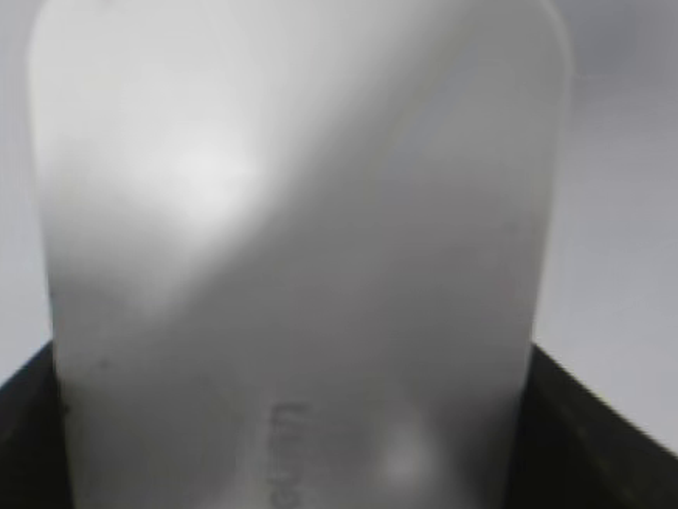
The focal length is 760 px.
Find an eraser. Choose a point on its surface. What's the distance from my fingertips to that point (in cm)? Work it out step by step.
Where the fingertips would meet: at (284, 379), depth ~ 12.1 cm
Eraser: at (297, 186), depth ~ 9.1 cm
Ahead = object depth - fingertip depth = 9.1 - 12.1 = -3.0 cm
Right of the fingertips ~ 0.2 cm
Down from the fingertips ~ -2.9 cm
Distance = sqrt(ahead**2 + right**2 + down**2) = sqrt((-3.0)**2 + 0.2**2 + (-2.9)**2) = 4.2 cm
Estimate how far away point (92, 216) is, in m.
0.093
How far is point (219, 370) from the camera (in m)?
0.099
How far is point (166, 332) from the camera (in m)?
0.097
